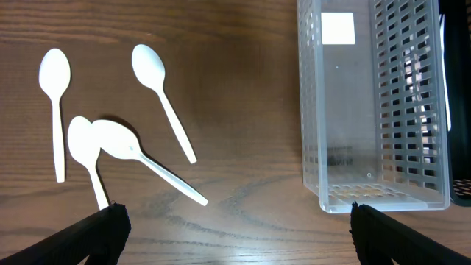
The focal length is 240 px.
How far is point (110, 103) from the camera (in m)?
0.30
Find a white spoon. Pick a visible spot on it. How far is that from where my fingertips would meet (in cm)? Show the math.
Where the fingertips would meet: pixel (234, 217), depth ~ 9.5 cm
White spoon: pixel (54, 68), depth ~ 29.8 cm
Ahead = object depth - fingertip depth = 29.8 - 9.5 = 20.3 cm
Right of the fingertips ~ -22.9 cm
Down from the fingertips ~ -11.4 cm
Total distance = sqrt(ahead**2 + right**2 + down**2) = sqrt(20.3**2 + (-22.9)**2 + (-11.4)**2) = 32.7 cm
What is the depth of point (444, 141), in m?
0.23
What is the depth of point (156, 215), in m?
0.30
